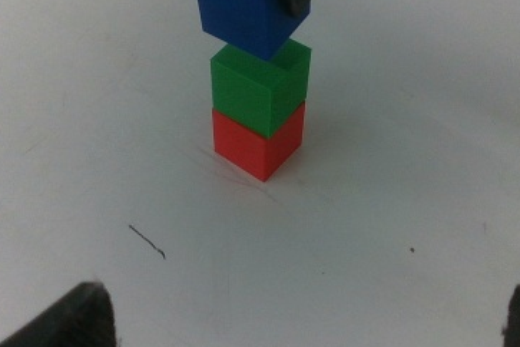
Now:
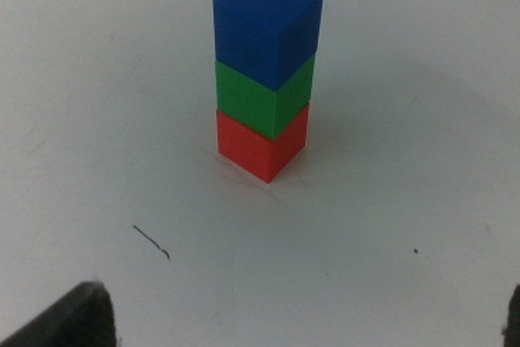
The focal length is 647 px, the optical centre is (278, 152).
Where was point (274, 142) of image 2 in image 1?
[270, 141]
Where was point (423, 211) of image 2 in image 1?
[420, 209]
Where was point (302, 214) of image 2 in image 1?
[299, 213]
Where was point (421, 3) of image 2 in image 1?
[418, 1]
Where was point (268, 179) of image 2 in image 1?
[264, 178]
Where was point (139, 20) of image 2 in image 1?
[135, 19]
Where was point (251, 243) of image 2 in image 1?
[248, 242]
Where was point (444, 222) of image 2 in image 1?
[442, 221]
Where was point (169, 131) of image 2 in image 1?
[165, 130]
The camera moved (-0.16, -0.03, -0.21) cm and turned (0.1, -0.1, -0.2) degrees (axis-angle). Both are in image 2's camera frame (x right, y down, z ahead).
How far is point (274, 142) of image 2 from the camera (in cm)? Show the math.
Same point in image 1: (270, 141)
Lens distortion: small
Without the rotation = (270, 141) rotated by (-0.1, 0.1, 0.2) degrees = (271, 142)
Shift in x = 271 - 274 = -3 px, too small to triangulate
Depth by eye ≈ 46.1 cm
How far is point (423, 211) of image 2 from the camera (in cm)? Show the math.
Same point in image 1: (420, 209)
Lens distortion: small
Without the rotation = (420, 209) rotated by (-0.1, 0.1, 0.2) degrees = (421, 211)
Shift in x = 421 - 423 = -2 px, too small to triangulate
Depth by eye ≈ 49.2 cm
